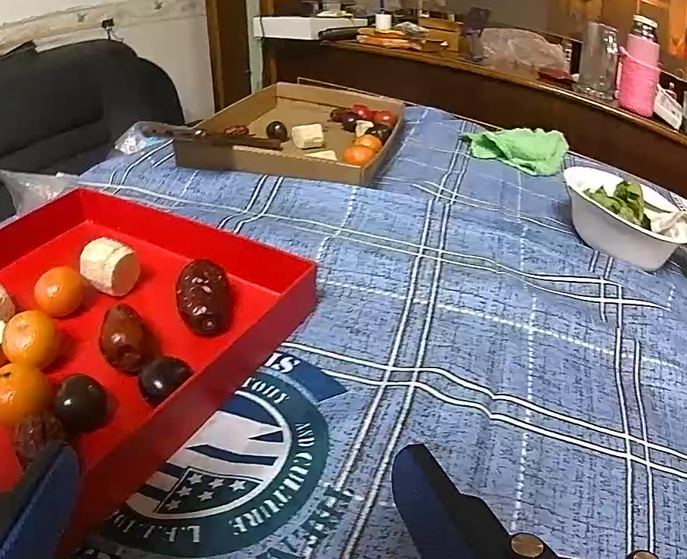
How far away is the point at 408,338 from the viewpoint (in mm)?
280

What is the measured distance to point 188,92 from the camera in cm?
154.0

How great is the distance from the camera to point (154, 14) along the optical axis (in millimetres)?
1335

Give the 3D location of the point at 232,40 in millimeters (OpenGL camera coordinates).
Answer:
(-321, 795, -1359)

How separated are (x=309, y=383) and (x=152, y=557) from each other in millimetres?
121

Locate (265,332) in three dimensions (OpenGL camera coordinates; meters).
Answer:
(-0.041, -0.028, -0.243)

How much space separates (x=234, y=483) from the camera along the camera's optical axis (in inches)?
7.19

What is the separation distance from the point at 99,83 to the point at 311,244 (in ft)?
3.596

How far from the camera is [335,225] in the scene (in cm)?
39.3

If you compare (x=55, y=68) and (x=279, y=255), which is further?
(x=55, y=68)

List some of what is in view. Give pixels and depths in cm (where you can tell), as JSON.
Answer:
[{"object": "tray", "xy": [287, 291]}, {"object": "green cloth", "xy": [521, 147], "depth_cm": 57.9}]

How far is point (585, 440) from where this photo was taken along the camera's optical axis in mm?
223

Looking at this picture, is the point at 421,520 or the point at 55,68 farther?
the point at 55,68

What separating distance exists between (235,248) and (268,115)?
41.6cm

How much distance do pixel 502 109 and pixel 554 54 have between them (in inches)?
12.30

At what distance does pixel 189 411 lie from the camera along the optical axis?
0.197 meters

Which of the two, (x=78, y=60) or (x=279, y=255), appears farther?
(x=78, y=60)

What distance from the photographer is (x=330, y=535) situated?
169 millimetres
